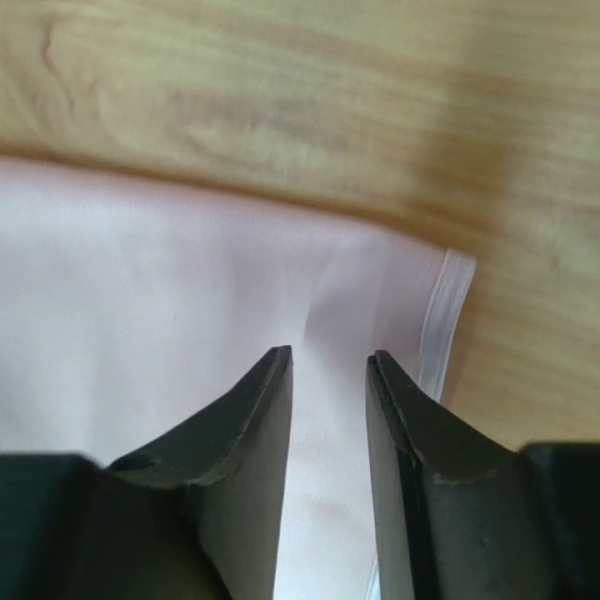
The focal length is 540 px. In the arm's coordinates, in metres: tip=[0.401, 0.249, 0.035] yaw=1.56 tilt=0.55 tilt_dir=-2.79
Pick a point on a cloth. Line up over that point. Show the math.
Cloth: pixel (114, 287)
Going straight down, the gripper lands at: (337, 336)
Offset right in the picture ≈ -0.075 m
Offset up in the picture ≈ 0.010 m
Picture right, in the arm's axes = (cos(yaw), sin(yaw)) = (cos(1.56), sin(1.56)) = (0.011, 1.000)
Picture up, in the arm's axes = (-sin(yaw), cos(yaw)) = (-1.000, 0.011)
Move = offset right × picture right + offset up × picture up = -0.075 × (0.011, 1.000) + 0.010 × (-1.000, 0.011) = (-0.011, -0.075) m
New position = tip + move = (0.401, 0.249) + (-0.011, -0.075) = (0.390, 0.174) m
Length of the move = √((-0.011)² + (-0.075)²) = 0.076 m
Lined up already (within 0.02 m)? 0.076 ≥ 0.02, so no
